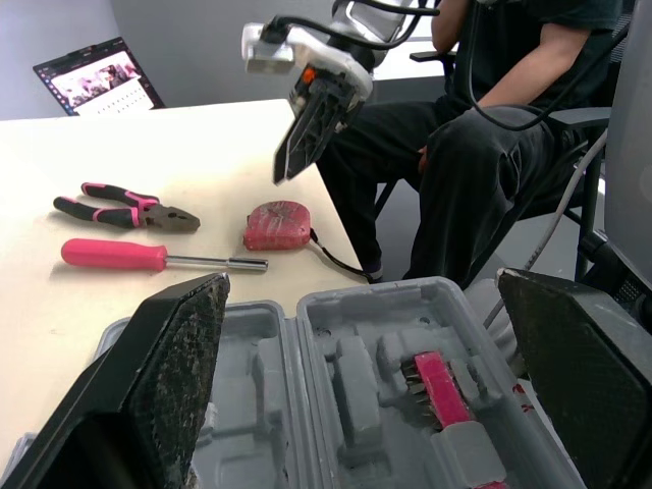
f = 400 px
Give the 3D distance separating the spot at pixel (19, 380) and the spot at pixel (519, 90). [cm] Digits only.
96.7
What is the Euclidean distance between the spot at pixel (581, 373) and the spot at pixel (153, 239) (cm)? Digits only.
35.6
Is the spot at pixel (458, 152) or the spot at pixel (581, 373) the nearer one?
spot at pixel (581, 373)
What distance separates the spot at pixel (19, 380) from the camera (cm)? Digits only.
25.1
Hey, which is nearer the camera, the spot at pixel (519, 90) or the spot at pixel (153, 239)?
spot at pixel (153, 239)
